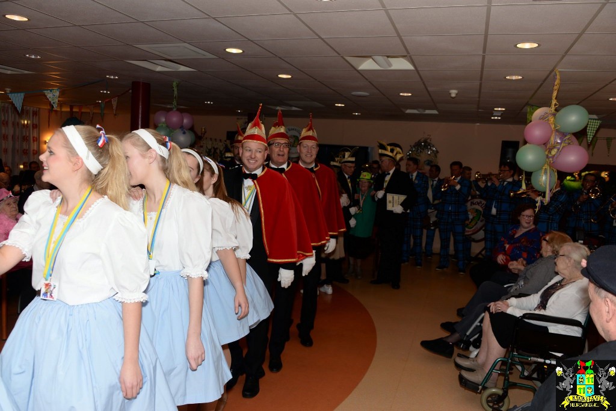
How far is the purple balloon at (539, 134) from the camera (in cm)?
490.2
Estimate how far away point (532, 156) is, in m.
4.879
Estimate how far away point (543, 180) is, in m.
5.047
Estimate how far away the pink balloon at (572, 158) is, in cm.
474.2
